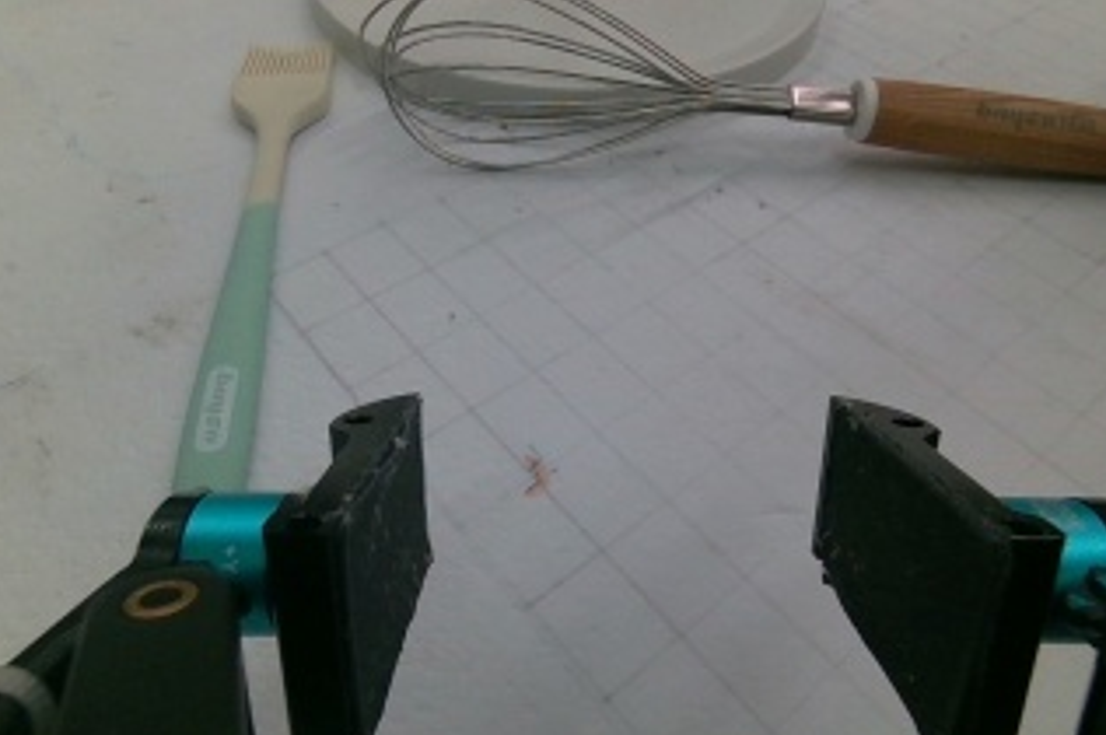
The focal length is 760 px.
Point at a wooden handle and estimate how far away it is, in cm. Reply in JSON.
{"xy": [1020, 131], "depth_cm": 23.1}
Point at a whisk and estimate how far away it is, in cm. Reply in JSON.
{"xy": [516, 92], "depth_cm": 24.9}
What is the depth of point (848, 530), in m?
0.10
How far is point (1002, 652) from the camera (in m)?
0.07
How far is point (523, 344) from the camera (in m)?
0.20
